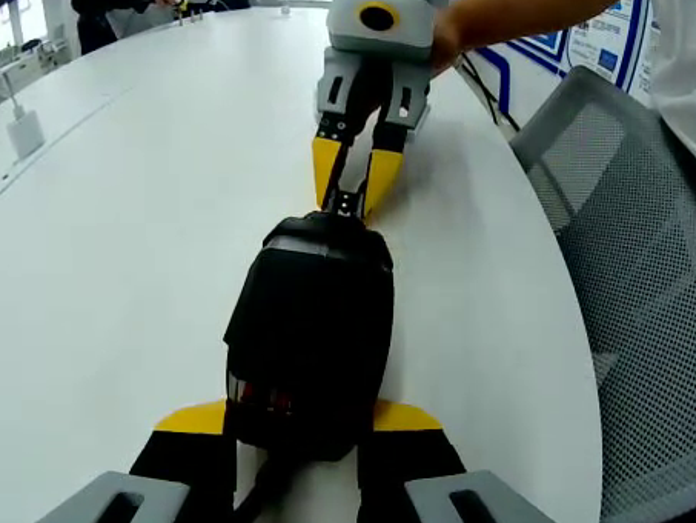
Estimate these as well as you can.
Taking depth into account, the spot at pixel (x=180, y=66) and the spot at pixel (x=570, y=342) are 707 millimetres apart.
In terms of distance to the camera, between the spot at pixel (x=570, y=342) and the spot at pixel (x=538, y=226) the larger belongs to the spot at pixel (x=538, y=226).
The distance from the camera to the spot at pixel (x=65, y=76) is 518 millimetres.
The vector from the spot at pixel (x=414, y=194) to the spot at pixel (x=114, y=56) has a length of 961 millimetres.
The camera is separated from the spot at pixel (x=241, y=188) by 244 millimetres.
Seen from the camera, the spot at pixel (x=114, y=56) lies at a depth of 614 millimetres.
